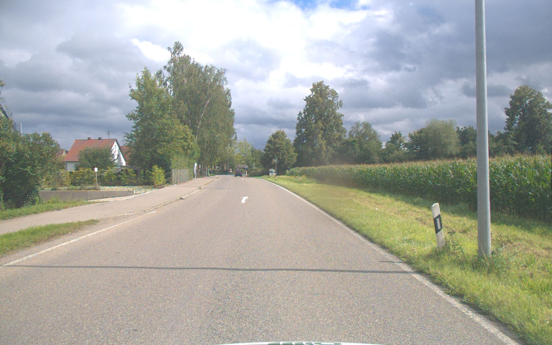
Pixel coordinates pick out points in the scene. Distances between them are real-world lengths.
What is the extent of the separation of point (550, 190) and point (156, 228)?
38.2 feet

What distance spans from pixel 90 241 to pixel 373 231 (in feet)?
20.9

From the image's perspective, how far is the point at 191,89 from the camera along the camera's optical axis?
65.4m

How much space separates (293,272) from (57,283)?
336 cm

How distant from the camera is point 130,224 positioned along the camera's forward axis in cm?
1334

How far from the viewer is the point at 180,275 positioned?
6840 millimetres

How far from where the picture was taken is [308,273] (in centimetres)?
697

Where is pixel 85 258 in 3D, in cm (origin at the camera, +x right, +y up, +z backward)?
(-339, -147, -807)

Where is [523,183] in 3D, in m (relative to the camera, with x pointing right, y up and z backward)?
(8.06, -0.43, -15.40)

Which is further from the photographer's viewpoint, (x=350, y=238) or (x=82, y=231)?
(x=82, y=231)

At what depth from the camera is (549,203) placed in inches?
562

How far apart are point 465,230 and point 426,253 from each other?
17.4ft

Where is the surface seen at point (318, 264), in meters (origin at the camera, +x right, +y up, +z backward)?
(0.63, -1.49, -7.70)

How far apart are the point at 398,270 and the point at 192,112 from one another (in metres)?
60.5

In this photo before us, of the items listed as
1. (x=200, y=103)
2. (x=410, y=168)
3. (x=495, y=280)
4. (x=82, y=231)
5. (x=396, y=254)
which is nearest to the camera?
(x=495, y=280)

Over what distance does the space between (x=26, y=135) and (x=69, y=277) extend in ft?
57.5

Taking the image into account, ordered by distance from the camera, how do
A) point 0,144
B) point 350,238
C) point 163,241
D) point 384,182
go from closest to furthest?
point 163,241
point 350,238
point 0,144
point 384,182

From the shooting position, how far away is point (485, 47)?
7.04 meters

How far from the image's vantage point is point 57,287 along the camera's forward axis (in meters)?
6.13

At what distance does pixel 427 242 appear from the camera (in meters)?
9.43

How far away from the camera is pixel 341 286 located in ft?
20.4

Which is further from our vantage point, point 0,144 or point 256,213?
point 0,144

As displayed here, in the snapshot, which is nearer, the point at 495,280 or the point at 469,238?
the point at 495,280
